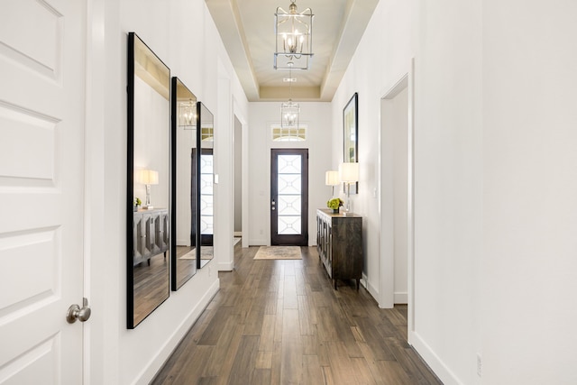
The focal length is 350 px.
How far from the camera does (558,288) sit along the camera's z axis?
1368 millimetres

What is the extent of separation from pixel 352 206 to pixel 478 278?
3551 mm

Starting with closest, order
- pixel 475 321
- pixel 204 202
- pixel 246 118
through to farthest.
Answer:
1. pixel 475 321
2. pixel 204 202
3. pixel 246 118

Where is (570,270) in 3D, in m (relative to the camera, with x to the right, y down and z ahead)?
(1.09, 0.30, 1.35)

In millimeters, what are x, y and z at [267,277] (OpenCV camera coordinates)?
(-302, 1209, 4949)

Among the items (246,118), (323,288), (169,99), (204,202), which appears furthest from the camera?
(246,118)

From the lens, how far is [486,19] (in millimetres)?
1580

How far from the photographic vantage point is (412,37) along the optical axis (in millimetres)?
2746

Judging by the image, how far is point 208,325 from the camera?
3117 millimetres

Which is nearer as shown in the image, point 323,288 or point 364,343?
point 364,343

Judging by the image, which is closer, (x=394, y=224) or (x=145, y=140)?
(x=145, y=140)

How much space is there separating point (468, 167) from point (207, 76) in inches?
113

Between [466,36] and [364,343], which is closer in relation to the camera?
[466,36]

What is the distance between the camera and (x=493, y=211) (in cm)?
158

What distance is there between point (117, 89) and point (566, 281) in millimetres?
2188

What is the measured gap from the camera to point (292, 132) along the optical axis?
7.86m

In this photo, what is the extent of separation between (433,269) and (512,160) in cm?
107

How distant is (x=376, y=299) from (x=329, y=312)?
0.67 metres

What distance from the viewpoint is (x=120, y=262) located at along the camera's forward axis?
1815mm

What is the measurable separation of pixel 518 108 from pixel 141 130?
75.8 inches

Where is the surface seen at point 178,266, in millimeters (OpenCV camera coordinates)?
(-835, 559, 2621)

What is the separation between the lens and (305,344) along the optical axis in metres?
2.72

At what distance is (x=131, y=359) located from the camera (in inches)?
74.9
